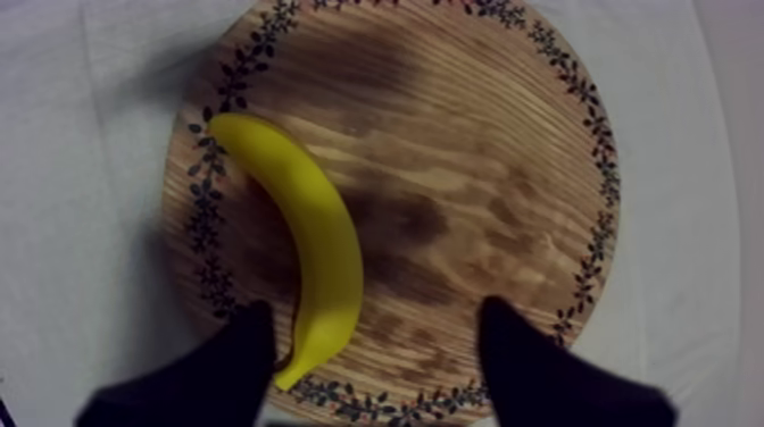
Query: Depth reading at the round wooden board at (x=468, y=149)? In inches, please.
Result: about 10.5 in
